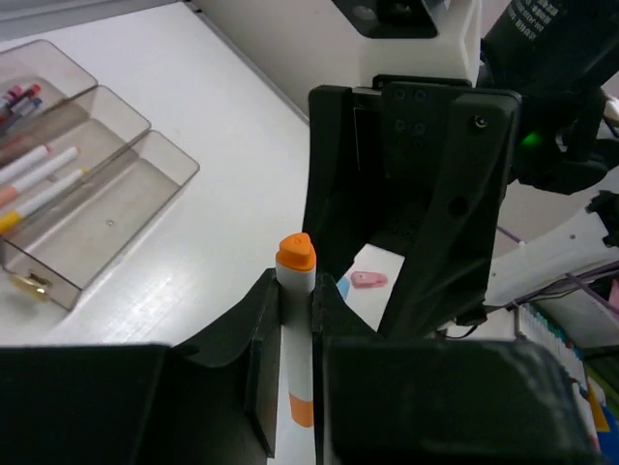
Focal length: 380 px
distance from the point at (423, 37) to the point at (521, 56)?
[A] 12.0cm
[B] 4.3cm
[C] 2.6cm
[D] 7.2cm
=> D
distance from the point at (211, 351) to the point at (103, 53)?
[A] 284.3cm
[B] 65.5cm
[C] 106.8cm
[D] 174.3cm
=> B
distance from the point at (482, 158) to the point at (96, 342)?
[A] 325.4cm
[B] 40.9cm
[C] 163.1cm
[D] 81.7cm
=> B
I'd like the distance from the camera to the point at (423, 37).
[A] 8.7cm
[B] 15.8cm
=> B
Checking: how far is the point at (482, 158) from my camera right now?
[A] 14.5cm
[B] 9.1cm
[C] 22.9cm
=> A
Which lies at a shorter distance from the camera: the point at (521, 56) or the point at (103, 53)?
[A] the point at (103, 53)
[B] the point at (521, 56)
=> B
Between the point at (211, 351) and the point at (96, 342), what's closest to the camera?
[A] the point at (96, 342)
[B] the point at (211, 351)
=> B
